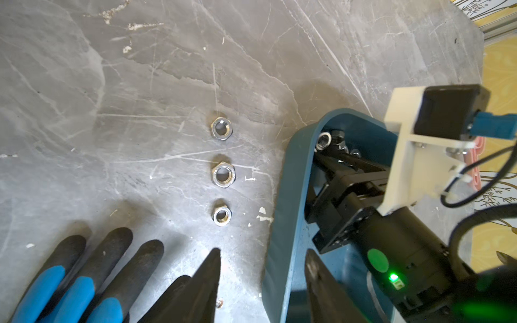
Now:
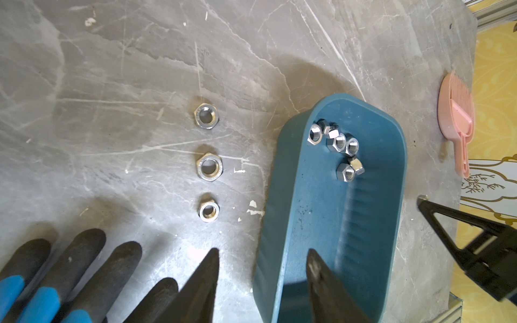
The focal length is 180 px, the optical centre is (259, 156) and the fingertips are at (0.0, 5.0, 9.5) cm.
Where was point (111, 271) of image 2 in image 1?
[138, 265]
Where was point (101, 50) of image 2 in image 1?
[134, 73]
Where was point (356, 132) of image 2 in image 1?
[360, 143]
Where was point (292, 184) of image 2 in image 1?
[299, 191]
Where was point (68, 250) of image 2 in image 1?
[102, 245]
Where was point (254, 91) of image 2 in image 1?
[264, 105]
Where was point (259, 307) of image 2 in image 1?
[268, 311]
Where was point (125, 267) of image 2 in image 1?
[151, 261]
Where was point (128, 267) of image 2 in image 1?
[153, 262]
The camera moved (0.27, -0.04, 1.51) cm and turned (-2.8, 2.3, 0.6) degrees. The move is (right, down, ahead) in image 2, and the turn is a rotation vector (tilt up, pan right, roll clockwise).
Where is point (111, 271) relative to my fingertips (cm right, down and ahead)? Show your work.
In image 1: (138, 265)
Lens distortion: small
With the camera's turn undone = (138, 265) rotated by (2.8, -2.3, -0.6) degrees = (132, 257)
Shift in x = 132 - 111 = 21 px
Pixels from centre = 132 - 259 = -127 px
Depth = (focal length * move right - pixels from centre * move ahead) / shift = (180 * 0.27 - (-127) * 1.51) / 21 = (48.6 - (-191.77)) / 21 = 240.37 / 21 = 11.4 cm
Right of the camera: about -9.4 cm
Down from the camera: about 6.8 cm
From the fingertips = (right, down, depth) - fingertips = (-9.4, 6.8, 11.4) - (0.0, 5.0, 9.5) = (-9.4, 1.8, 1.9) cm
If I closed now, would that point be between the fingertips? no
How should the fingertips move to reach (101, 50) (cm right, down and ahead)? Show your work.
In image 1: (134, 73)
Lens distortion: small
With the camera's turn undone = (134, 73) rotated by (2.8, -2.3, -0.6) degrees = (119, 61)
Shift in x = 119 - 101 = 18 px
Pixels from centre = 119 - 259 = -140 px
Depth = (focal length * move right - pixels from centre * move ahead) / shift = (180 * 0.27 - (-140) * 1.51) / 18 = (48.6 - (-211.4)) / 18 = 260 / 18 = 14.4 cm
Right of the camera: about -12.7 cm
Down from the camera: about -8.0 cm
From the fingertips = (right, down, depth) - fingertips = (-12.7, -8.0, 14.4) - (0.0, 5.0, 9.5) = (-12.7, -13.0, 4.9) cm
If I closed now, would that point be between the fingertips? no
